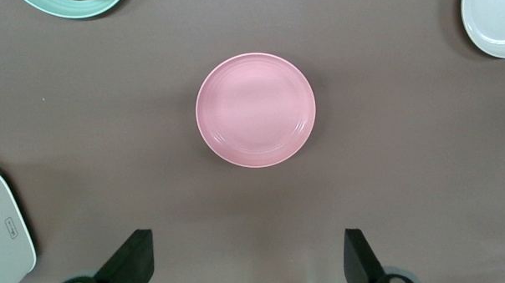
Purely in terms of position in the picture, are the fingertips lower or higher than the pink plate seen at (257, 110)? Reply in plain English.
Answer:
In the picture, the fingertips appear lower than the pink plate seen at (257, 110).
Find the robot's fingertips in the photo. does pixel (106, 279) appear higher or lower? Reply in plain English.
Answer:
In the photo, pixel (106, 279) appears lower than the robot's fingertips.
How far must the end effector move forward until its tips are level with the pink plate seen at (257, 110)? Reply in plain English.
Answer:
In the gripper's forward direction, the gap from the tips to the pink plate seen at (257, 110) measures 39.8 centimetres.
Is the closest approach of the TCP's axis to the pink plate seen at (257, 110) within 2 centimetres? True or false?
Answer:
false
